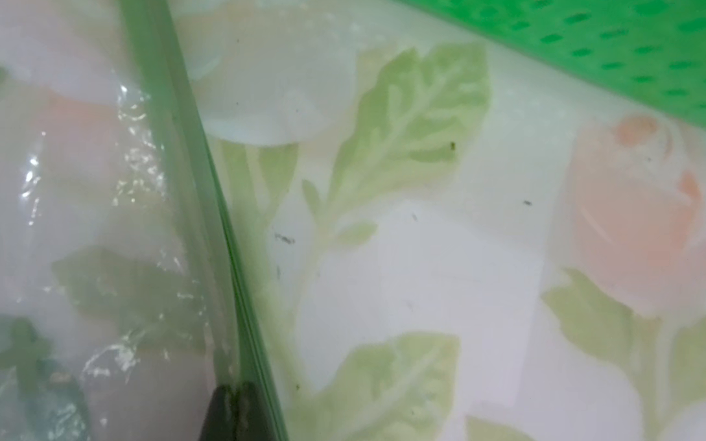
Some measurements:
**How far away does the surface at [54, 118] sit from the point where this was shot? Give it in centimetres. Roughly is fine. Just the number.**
9

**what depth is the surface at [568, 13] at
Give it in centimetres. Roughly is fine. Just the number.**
10

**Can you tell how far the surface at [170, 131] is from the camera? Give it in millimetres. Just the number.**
102

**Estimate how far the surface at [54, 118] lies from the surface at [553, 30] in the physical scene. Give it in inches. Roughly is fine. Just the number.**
5

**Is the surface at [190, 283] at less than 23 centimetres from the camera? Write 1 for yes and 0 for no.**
1

